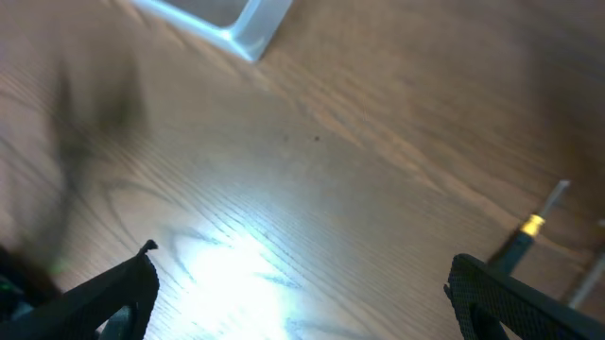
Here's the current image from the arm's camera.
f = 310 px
Looking at this photo, would you say the surface at [436, 152] is nearer to the camera than the surface at [502, 296]?
Answer:
no
Quick one: the surface at [475, 103] nearer the lens than the surface at [148, 55]?
Answer:
yes
how far between the surface at [502, 296] and the surface at [475, 103]
Answer:
33.2 cm
Checking: how far is the surface at [498, 133] from the surface at [148, 55]?
Answer:
45.0 cm
What's the range from the camera to the surface at [498, 133]?
Answer:
34.2 cm
Find the real distance, not the image one, between the surface at [436, 152] and the surface at [559, 96].
Answer:
14.4 cm
